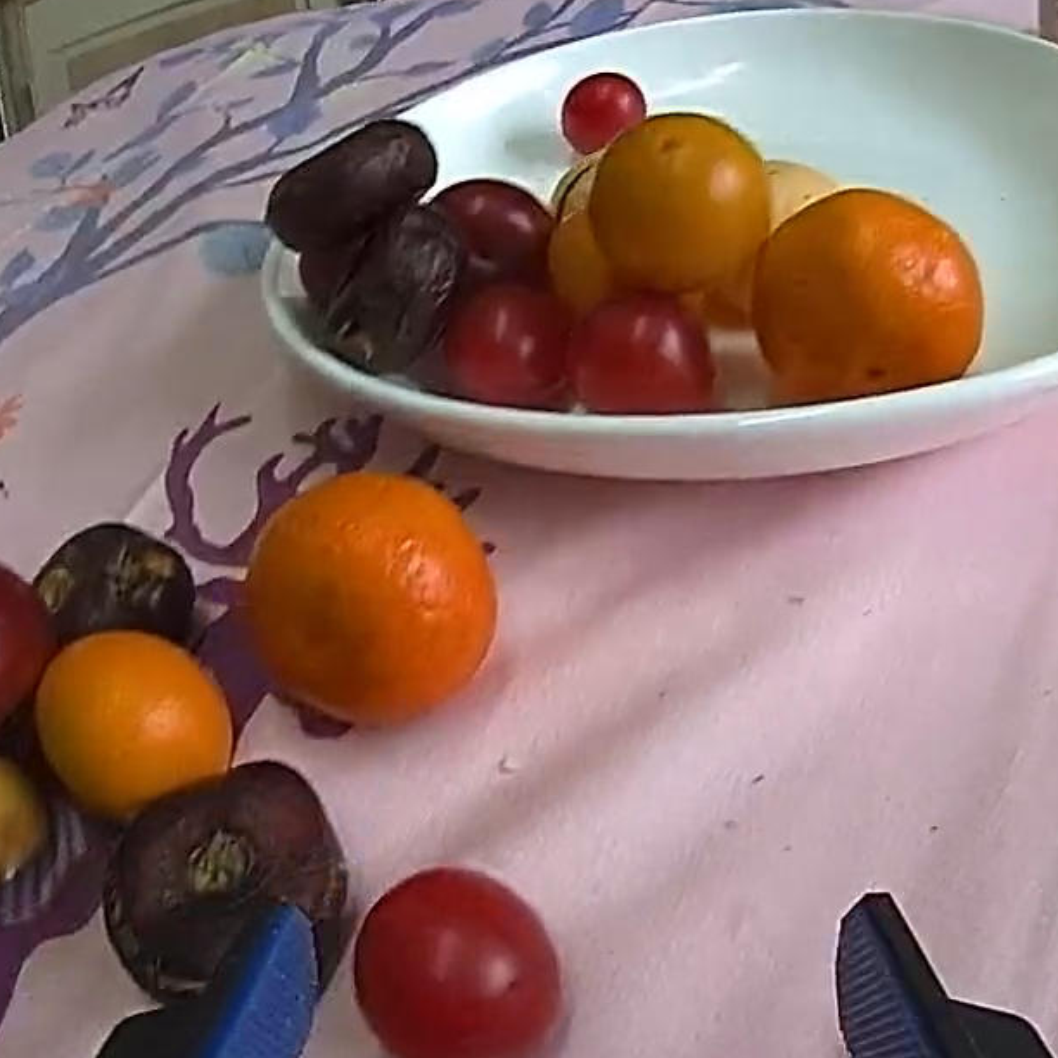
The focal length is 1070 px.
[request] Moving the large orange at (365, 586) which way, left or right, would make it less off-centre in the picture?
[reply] Right
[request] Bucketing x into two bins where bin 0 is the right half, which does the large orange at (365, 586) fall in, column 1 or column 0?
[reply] Column 1
